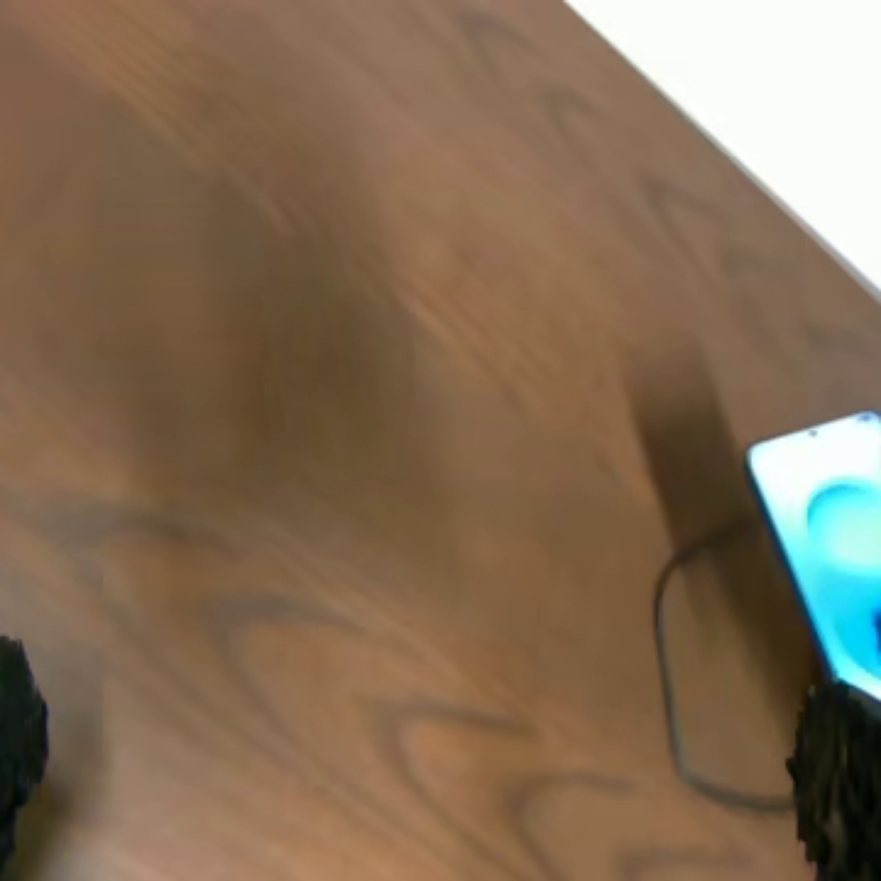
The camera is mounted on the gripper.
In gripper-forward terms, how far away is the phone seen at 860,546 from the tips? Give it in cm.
~25.1 cm
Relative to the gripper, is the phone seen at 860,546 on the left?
no
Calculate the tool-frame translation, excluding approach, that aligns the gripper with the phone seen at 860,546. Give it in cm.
21.1 cm right / 14.2 cm down
